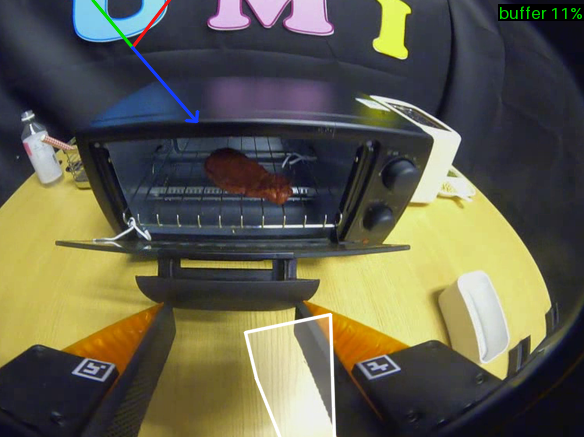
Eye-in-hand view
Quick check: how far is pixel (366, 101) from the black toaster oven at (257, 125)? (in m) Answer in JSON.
{"result_m": 0.162}
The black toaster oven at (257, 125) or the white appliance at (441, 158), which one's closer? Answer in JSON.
{"result": "black toaster oven"}
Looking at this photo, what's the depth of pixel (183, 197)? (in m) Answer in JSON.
{"result_m": 0.314}
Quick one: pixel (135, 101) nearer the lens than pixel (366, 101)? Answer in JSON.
{"result": true}
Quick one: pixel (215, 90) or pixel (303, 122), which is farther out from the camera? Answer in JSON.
{"result": "pixel (215, 90)"}
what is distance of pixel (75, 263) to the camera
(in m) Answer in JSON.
{"result_m": 0.234}
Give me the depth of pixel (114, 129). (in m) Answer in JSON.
{"result_m": 0.153}
